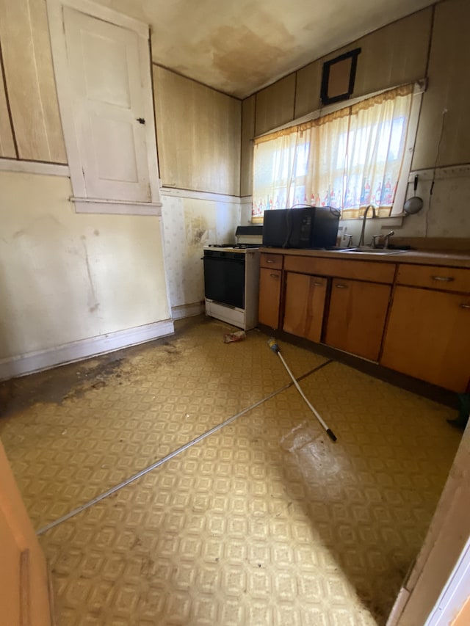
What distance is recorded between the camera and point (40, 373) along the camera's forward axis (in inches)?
75.1

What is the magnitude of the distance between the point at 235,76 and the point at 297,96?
0.66 metres

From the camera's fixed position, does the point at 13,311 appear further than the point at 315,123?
No

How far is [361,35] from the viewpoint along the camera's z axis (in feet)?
6.81

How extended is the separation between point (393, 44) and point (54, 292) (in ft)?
10.1

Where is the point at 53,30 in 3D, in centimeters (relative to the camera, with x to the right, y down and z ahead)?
(-113, -177, 166)

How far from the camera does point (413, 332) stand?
5.20ft

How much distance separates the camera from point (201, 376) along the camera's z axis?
6.09ft

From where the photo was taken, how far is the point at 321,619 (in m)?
0.70

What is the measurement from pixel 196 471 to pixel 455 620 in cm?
85

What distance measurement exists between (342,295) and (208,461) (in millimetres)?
1378

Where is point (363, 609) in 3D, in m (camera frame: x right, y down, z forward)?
(0.35, 0.81, 0.72)

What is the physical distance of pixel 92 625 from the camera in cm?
69

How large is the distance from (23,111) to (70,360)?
1671mm

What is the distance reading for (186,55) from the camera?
2322mm

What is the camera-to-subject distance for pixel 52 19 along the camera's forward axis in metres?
1.65

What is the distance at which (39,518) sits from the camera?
0.95m

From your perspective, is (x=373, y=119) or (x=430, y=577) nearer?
(x=430, y=577)

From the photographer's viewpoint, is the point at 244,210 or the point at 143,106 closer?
the point at 143,106

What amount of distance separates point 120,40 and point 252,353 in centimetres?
250

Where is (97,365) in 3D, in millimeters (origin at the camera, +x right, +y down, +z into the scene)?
(-1054, 399, 2035)

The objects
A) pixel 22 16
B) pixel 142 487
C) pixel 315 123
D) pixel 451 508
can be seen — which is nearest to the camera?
pixel 451 508

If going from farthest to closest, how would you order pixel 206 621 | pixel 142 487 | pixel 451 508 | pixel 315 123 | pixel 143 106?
pixel 315 123, pixel 143 106, pixel 142 487, pixel 206 621, pixel 451 508
